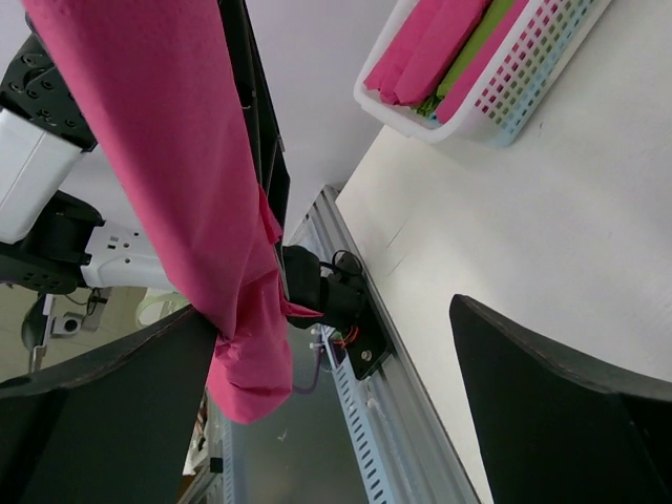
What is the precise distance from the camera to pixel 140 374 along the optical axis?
0.091 meters

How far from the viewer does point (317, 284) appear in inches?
19.79

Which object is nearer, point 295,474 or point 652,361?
point 652,361

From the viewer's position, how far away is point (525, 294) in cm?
36.5

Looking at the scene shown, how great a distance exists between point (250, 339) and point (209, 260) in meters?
0.050

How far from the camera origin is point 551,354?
9.0 cm

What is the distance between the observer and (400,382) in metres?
0.458

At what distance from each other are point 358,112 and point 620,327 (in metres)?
0.551

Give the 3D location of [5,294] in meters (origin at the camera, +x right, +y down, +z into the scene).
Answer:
(-1.954, 0.218, 2.389)

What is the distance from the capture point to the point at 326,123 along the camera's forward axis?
722 millimetres

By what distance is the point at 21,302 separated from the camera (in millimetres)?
2407

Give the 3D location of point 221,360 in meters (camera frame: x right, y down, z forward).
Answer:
(-0.046, 0.040, 0.160)

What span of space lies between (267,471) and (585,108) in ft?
2.107

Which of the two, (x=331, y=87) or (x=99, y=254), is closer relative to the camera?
(x=99, y=254)

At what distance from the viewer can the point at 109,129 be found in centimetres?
7.5

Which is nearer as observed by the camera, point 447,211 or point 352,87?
point 447,211

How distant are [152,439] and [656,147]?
382mm

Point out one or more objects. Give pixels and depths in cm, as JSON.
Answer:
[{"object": "roll", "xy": [179, 200], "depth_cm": 9.3}]
